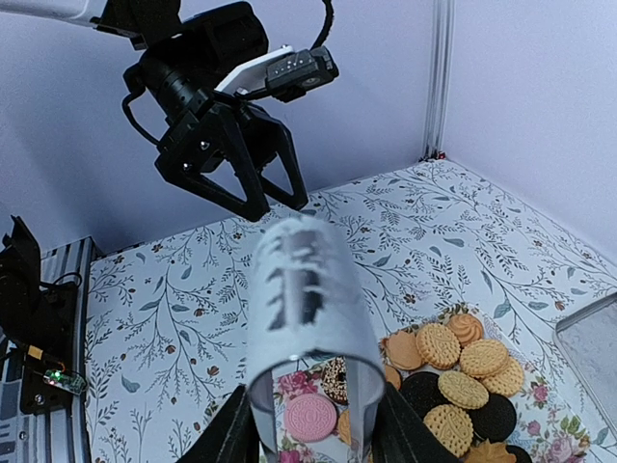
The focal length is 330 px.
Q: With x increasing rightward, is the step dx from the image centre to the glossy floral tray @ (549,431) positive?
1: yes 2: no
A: 1
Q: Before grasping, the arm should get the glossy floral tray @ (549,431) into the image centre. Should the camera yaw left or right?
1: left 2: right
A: 2
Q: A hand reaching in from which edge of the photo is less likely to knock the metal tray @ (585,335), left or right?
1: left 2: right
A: 1
